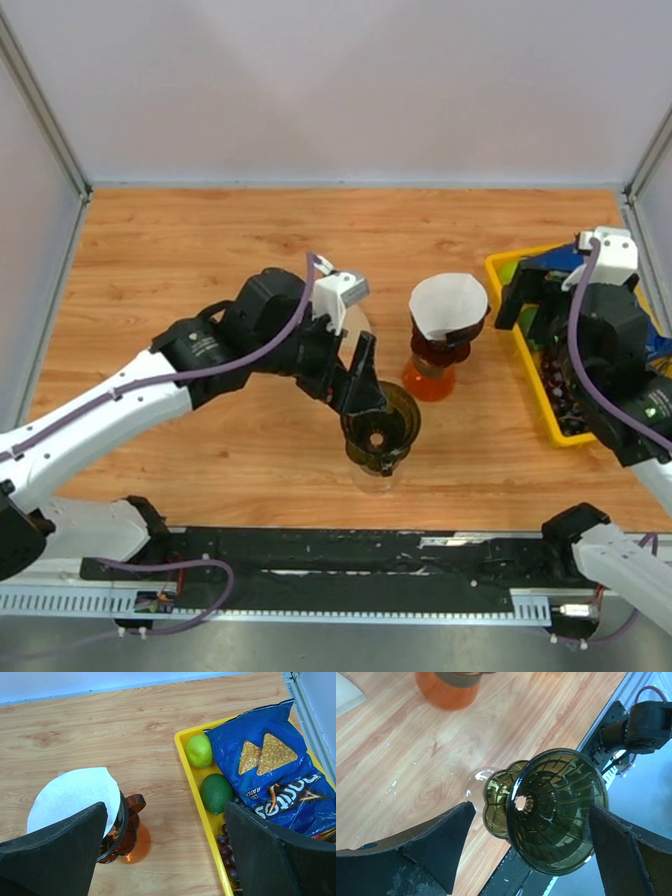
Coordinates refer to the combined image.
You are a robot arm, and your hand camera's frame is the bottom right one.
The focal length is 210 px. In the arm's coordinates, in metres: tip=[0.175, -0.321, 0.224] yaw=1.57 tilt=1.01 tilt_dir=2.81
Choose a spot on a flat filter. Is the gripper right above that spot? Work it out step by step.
Flat filter: at (340, 692)
Going straight down, the gripper lands at: (500, 802)
Gap right in the image ≈ -0.160 m
Gap up in the image ≈ 0.130 m
Image right, in the arm's axes = (cos(yaw), sin(yaw)) = (cos(1.57), sin(1.57)) = (0.001, 1.000)
Image up, in the arm's axes = (-sin(yaw), cos(yaw)) = (-1.000, 0.001)
Move = gap right × image right + gap up × image up = -0.160 × (0.001, 1.000) + 0.130 × (-1.000, 0.001) = (-0.130, -0.160) m
New position = tip + move = (0.175, -0.321) + (-0.130, -0.160) = (0.045, -0.481) m
Distance to move = √((-0.130)² + (-0.160)²) = 0.206 m
Lined up (within 0.02 m)? 0.206 ≥ 0.02, so no
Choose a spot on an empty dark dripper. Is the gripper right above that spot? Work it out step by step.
Empty dark dripper: at (554, 809)
Going straight down, the gripper lands at: (500, 802)
Gap right in the image ≈ 0.062 m
Gap up in the image ≈ -0.009 m
Image right, in the arm's axes = (cos(yaw), sin(yaw)) = (cos(1.57), sin(1.57)) = (0.001, 1.000)
Image up, in the arm's axes = (-sin(yaw), cos(yaw)) = (-1.000, 0.001)
Move = gap right × image right + gap up × image up = 0.062 × (0.001, 1.000) + (-0.009) × (-1.000, 0.001) = (0.009, 0.062) m
New position = tip + move = (0.175, -0.321) + (0.009, 0.062) = (0.184, -0.259) m
Distance to move = √(0.009² + 0.062²) = 0.063 m
Lined up (within 0.02 m)? 0.063 ≥ 0.02, so no
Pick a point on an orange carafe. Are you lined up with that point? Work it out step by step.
Orange carafe: at (445, 692)
Going straight down, the gripper lands at: (500, 802)
Gap right in the image ≈ -0.043 m
Gap up in the image ≈ 0.141 m
Image right, in the arm's axes = (cos(yaw), sin(yaw)) = (cos(1.57), sin(1.57)) = (0.001, 1.000)
Image up, in the arm's axes = (-sin(yaw), cos(yaw)) = (-1.000, 0.001)
Move = gap right × image right + gap up × image up = -0.043 × (0.001, 1.000) + 0.141 × (-1.000, 0.001) = (-0.141, -0.043) m
New position = tip + move = (0.175, -0.321) + (-0.141, -0.043) = (0.034, -0.364) m
Distance to move = √((-0.141)² + (-0.043)²) = 0.147 m
Lined up (within 0.02 m)? 0.147 ≥ 0.02, so no
